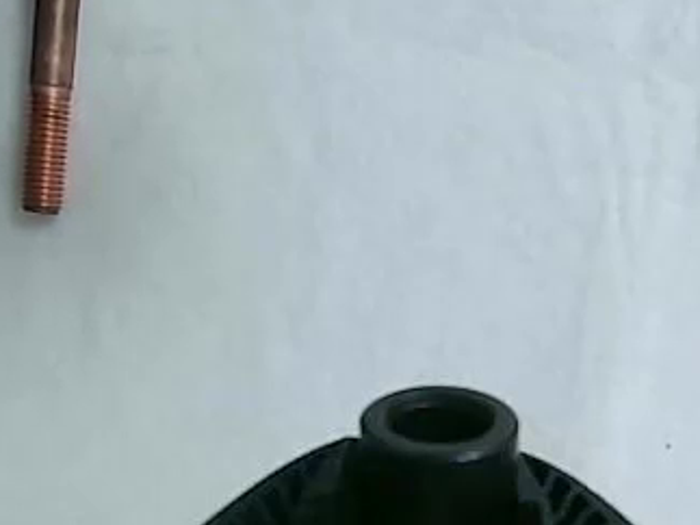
[request] What's the depth to the spot at pixel (382, 489), in millimetres? Number only.
[reply] 117
[request] does the spot at pixel (170, 411) sit further than 150 millimetres away from the lens
(Y/N)
[reply] Y
[request] Give me the depth of the spot at pixel (629, 434). Measure in millimetres. Number only.
[reply] 248
[request] Which one is farther, camera-wise: the spot at pixel (445, 474) or the spot at pixel (519, 116)?
[reply] spot at pixel (519, 116)
[request] From where this photo was taken, how far away is the spot at pixel (443, 333), in millimetres? Number only.
[reply] 249
[request] How far off is the spot at pixel (276, 352) from whoever took this picture, in millimetres? Number only.
[reply] 247
